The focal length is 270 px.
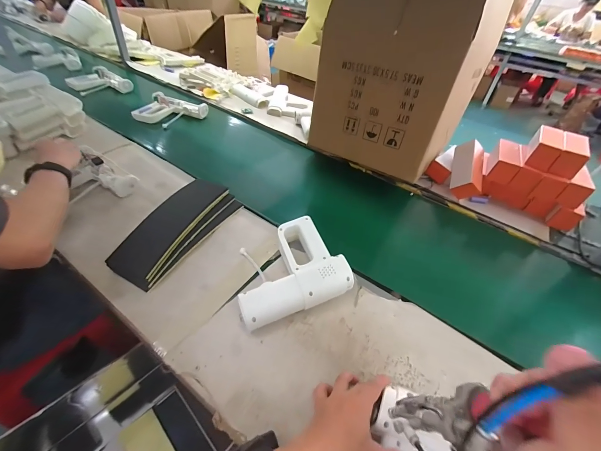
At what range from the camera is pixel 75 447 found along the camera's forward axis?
0.84m

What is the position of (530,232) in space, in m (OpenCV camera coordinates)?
(0.635, 0.020, 0.757)

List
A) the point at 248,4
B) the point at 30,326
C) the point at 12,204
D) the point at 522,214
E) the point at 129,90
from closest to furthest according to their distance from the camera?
1. the point at 248,4
2. the point at 12,204
3. the point at 30,326
4. the point at 522,214
5. the point at 129,90

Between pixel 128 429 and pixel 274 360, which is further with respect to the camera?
pixel 128 429

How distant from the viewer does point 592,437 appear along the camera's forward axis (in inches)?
4.74

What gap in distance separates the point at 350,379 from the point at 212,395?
20.9 centimetres

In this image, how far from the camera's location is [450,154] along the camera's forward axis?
0.89 m

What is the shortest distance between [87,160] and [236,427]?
83.2 cm

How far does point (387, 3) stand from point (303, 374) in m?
0.79

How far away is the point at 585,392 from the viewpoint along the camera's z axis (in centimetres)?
12.1

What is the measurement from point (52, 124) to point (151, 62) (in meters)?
0.91

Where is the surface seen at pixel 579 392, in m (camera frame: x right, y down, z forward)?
(0.124, 0.075, 0.122)

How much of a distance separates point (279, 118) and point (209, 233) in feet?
2.34

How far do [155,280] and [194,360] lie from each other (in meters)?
0.18

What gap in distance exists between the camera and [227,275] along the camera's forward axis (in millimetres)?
564

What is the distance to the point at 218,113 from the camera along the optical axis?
3.887ft

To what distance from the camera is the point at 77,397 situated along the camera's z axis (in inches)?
27.74

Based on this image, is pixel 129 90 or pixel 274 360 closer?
pixel 274 360

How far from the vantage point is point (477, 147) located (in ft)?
2.71

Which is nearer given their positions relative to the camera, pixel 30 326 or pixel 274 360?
pixel 274 360

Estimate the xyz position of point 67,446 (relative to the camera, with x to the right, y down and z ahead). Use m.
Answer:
(-0.697, 0.660, 0.817)

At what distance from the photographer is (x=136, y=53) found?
168.6 centimetres

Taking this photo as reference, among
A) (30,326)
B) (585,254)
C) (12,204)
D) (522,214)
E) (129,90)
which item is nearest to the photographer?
(12,204)
